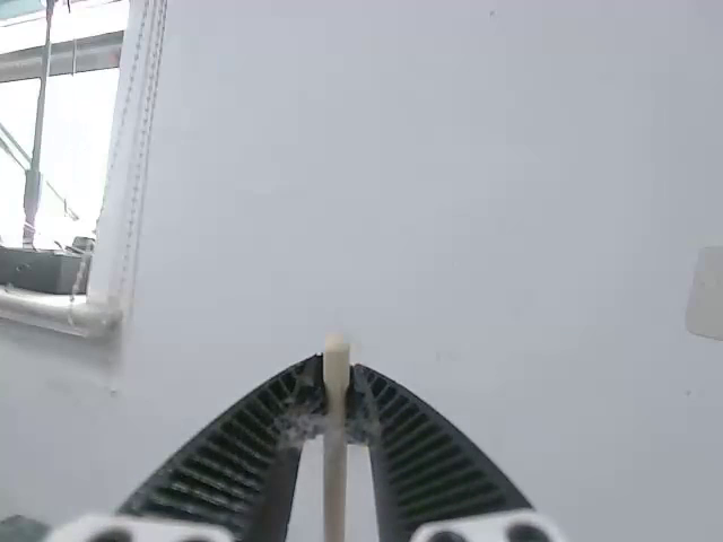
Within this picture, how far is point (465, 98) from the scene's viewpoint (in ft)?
1.31

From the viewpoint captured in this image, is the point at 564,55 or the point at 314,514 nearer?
the point at 564,55

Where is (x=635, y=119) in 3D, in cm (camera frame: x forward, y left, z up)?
(35.1, -18.0, 10.5)

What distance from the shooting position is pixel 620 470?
0.35 m

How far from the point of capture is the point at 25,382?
0.64m

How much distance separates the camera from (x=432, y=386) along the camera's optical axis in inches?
16.15

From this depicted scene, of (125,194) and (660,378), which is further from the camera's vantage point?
(125,194)

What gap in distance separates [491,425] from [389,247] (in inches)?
6.37

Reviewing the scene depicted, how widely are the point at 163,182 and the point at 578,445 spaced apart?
45.8 cm

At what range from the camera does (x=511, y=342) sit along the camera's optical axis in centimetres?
38.4

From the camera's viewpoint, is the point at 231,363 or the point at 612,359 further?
the point at 231,363

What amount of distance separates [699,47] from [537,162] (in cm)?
12.3

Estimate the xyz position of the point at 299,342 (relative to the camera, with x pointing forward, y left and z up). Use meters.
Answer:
(0.464, 0.066, -0.065)

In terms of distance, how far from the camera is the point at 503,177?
15.25 inches

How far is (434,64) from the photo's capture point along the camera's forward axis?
0.41 metres

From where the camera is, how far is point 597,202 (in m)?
0.36

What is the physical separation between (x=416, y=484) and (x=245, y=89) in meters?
0.47
